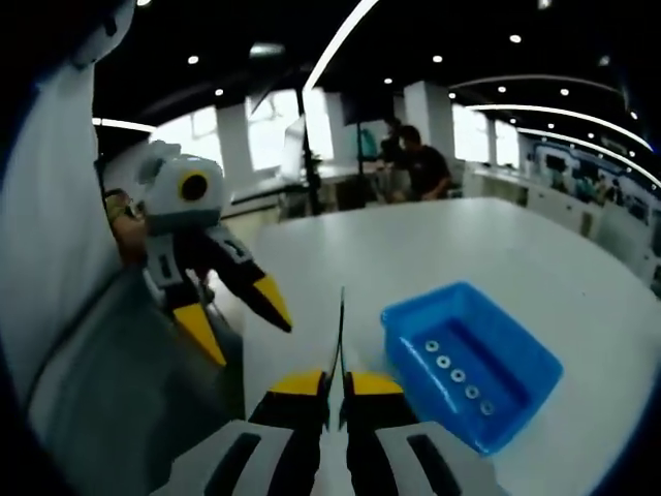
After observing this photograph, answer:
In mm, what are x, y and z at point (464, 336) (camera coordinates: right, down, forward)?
(155, 86, 217)

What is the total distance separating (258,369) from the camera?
0.215m

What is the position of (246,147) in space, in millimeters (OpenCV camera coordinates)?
(-1620, -2170, 3424)

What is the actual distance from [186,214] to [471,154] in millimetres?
5528

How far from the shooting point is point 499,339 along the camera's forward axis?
0.572 feet

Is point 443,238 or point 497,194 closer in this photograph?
point 443,238

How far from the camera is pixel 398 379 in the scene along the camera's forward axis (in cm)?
19.0

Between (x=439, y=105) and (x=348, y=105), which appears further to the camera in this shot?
(x=439, y=105)

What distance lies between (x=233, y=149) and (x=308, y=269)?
4093 millimetres

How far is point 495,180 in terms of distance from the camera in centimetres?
223.7

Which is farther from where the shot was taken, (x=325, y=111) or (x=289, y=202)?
(x=325, y=111)

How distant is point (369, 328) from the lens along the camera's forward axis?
0.261 metres

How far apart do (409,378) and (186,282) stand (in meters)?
0.204

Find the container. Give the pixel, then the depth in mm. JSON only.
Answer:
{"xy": [470, 363], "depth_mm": 184}

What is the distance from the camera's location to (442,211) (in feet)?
2.223

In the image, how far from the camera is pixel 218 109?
2924 mm

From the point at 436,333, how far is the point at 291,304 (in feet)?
0.669

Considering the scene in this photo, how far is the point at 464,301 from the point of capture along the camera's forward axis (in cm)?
22.7
